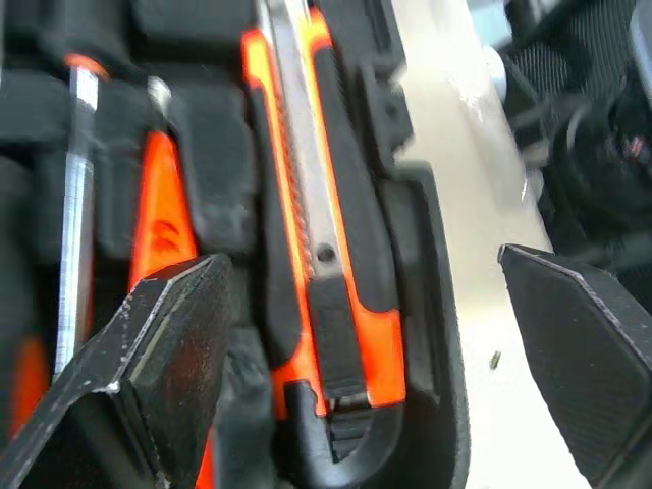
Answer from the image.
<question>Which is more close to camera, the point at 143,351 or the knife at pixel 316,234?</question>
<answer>The point at 143,351 is closer.</answer>
